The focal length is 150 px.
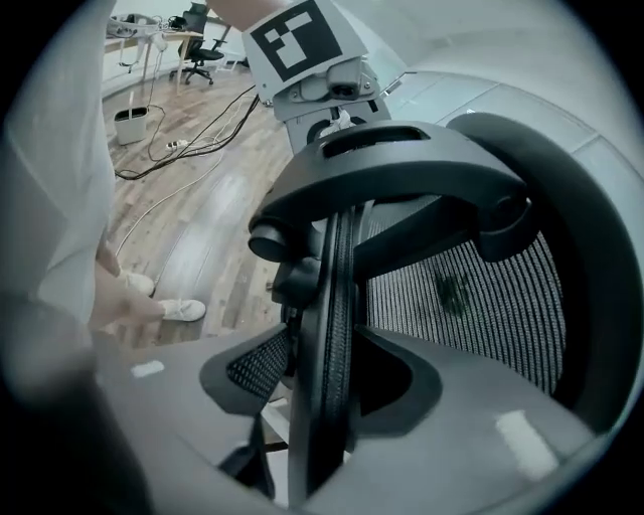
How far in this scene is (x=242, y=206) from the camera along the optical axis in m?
1.112

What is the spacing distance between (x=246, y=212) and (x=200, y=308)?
2.532 ft

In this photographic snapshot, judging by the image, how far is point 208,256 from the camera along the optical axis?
0.846m

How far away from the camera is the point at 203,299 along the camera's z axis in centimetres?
75.4

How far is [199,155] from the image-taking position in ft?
3.166

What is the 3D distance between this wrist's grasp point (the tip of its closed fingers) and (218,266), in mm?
1019

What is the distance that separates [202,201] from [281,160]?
107.0cm

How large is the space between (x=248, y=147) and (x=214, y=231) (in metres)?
1.098

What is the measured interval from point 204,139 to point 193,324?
161.3 cm

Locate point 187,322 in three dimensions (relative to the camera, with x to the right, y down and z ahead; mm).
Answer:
(-773, 384, 650)

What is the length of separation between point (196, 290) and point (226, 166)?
108.5 cm

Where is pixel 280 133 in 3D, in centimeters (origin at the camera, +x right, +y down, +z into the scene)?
(-62.2, -177.4, 180.8)

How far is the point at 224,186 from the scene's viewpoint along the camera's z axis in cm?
105.8

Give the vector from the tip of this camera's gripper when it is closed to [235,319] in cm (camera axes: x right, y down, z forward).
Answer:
(-54.1, 35.2, 72.9)

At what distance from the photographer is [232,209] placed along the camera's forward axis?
1.054 m

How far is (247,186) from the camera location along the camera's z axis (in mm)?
1195

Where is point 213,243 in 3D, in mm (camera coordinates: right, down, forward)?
(-736, -76, 891)

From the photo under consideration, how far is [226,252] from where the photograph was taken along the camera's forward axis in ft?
3.056

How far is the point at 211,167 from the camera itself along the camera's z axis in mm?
1018

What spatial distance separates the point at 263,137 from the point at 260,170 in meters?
0.675
